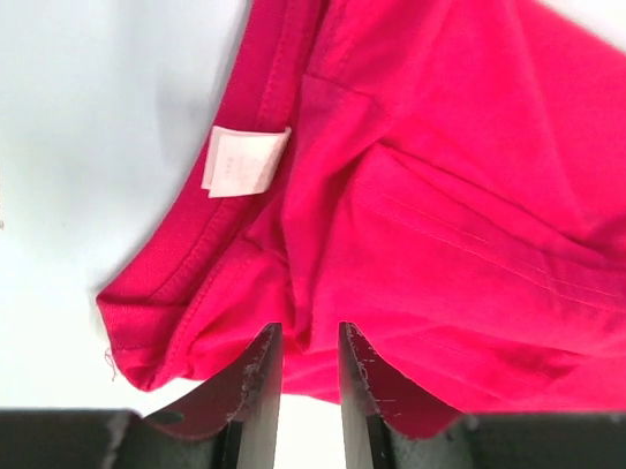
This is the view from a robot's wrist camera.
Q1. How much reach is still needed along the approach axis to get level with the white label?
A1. roughly 0.051 m

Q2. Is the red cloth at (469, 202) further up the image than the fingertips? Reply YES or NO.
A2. YES

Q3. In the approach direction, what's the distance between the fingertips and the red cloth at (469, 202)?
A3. roughly 0.059 m

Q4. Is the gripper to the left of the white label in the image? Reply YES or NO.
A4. NO

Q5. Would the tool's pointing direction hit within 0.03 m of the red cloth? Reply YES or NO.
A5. NO

